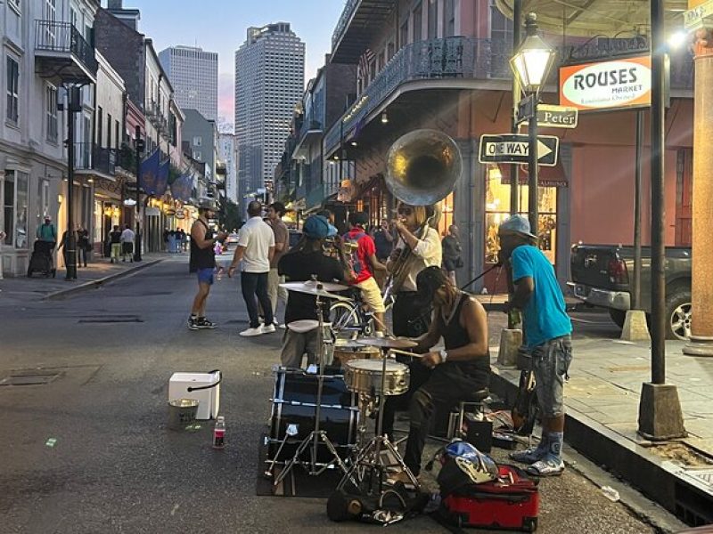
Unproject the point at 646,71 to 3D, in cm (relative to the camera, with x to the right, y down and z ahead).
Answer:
(284, -192, 725)

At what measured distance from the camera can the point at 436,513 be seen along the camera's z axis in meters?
4.31

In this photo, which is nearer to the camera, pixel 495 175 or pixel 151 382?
pixel 151 382

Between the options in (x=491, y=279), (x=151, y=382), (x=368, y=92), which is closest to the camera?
(x=151, y=382)

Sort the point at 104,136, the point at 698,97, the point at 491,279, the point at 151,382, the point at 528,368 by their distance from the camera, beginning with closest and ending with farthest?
1. the point at 528,368
2. the point at 151,382
3. the point at 698,97
4. the point at 491,279
5. the point at 104,136

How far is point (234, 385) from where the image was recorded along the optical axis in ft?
25.1

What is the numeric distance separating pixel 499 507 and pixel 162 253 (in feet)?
161

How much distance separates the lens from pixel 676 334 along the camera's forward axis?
10508 millimetres

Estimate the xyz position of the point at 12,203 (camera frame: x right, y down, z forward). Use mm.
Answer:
(-10164, -1880, 21844)

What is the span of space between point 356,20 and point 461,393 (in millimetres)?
23570

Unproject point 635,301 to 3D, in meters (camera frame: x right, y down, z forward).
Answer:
(3.96, 0.49, 10.49)

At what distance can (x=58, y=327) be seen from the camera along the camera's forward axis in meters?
11.9

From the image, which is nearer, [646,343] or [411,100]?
[646,343]

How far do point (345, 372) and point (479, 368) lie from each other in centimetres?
104

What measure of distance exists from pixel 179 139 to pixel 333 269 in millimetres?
69335

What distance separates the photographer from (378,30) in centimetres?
2736

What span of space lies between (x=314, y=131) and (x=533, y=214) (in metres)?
38.5

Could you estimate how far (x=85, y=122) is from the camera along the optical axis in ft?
102

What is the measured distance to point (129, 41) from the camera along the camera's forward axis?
47406mm

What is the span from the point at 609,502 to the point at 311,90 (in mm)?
50257

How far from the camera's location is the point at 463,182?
1803cm

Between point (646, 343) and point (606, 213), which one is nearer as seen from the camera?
point (646, 343)

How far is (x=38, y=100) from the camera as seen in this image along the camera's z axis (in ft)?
80.1
